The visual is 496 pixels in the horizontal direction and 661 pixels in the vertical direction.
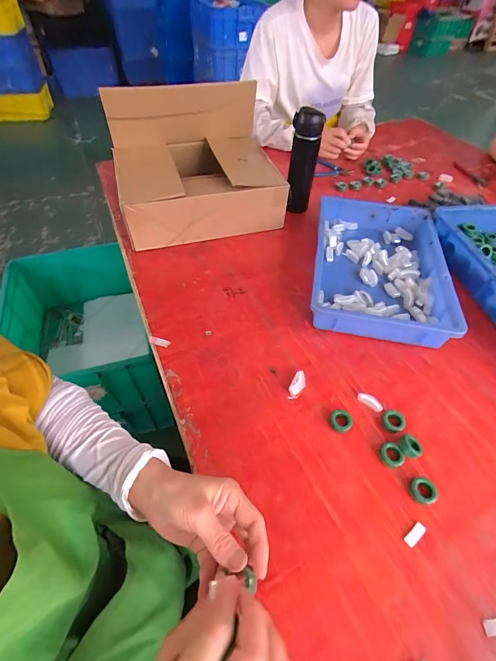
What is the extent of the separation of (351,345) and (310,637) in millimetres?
376

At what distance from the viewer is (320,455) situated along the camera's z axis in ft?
1.413

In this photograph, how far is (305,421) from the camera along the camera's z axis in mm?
460

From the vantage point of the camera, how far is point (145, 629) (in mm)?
351

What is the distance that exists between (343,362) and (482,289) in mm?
305

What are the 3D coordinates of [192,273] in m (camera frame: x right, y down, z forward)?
(-0.113, -0.117, 0.657)

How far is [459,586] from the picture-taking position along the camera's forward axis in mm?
348

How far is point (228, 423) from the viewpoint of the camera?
466 millimetres

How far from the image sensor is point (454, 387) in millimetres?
485

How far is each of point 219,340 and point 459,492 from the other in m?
0.393

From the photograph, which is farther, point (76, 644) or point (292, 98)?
point (292, 98)

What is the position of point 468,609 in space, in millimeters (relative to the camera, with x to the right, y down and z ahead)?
(230, 291, 337)

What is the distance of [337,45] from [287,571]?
1.391m

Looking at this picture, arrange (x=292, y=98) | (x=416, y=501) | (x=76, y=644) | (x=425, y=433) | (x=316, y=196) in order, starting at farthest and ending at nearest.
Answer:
(x=292, y=98) → (x=316, y=196) → (x=425, y=433) → (x=416, y=501) → (x=76, y=644)

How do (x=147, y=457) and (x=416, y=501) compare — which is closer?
(x=147, y=457)

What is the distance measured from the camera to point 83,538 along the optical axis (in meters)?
0.318

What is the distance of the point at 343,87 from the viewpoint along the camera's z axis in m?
1.064

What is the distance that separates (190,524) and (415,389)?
1.224 feet

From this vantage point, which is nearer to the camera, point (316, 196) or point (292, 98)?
point (316, 196)

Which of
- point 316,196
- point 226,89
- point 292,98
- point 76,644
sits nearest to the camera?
point 76,644

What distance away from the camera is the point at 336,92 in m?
1.077

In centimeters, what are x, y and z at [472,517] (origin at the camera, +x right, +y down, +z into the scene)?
(27.1, 22.6, 38.9)

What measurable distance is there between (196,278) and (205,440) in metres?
0.326
